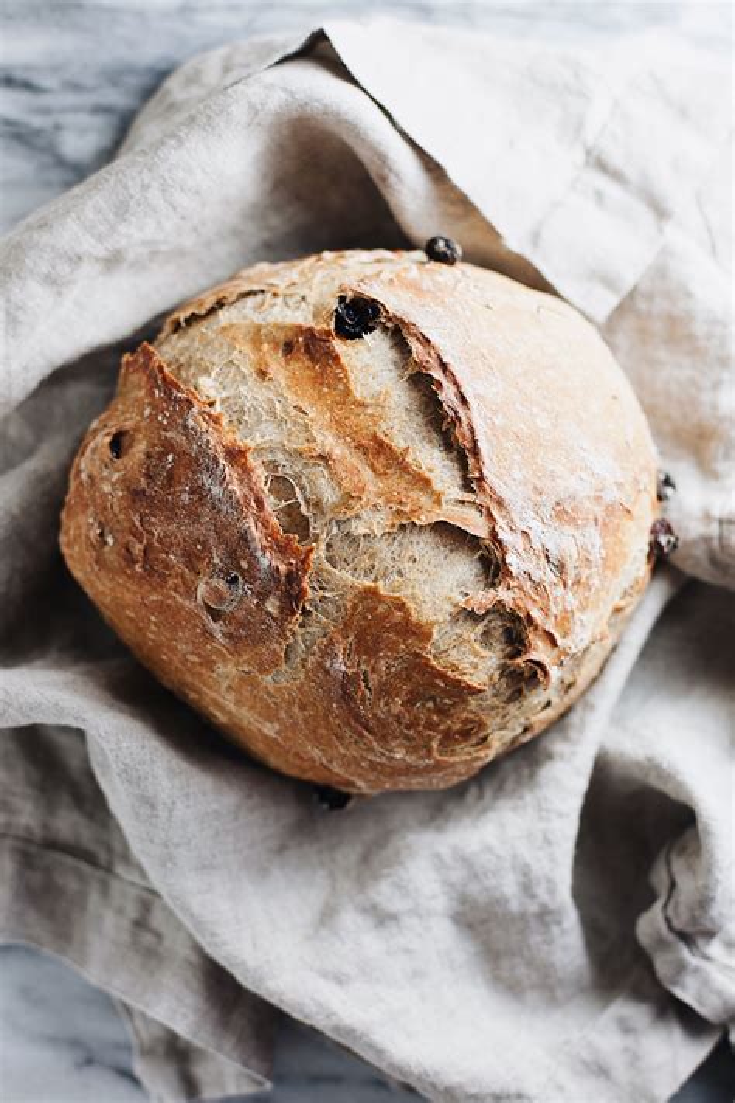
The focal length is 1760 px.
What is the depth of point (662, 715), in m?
0.724
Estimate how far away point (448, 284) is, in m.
0.635
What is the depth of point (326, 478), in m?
0.607
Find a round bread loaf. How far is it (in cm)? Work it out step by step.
Pixel: (369, 512)
Edges: (67, 508), (653, 517)
Size in the image = sqrt((653 - 67)^2 + (517 - 508)^2) = 586 px
Actual size ≈ 20.5 cm
Distance = focal length * actual size / size in the image = 1760 * 20.5 / 586 = 61.6 cm
